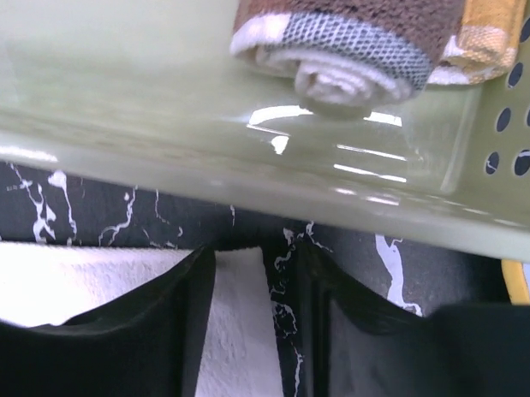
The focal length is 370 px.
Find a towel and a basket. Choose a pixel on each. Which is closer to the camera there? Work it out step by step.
Towel: pixel (357, 49), depth ≈ 8.4 cm
Basket: pixel (100, 91), depth ≈ 14.9 cm
Comparison: 8.4 < 14.9
Answer: towel
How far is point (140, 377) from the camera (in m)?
0.06
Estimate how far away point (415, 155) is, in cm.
14.5
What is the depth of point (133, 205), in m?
0.15
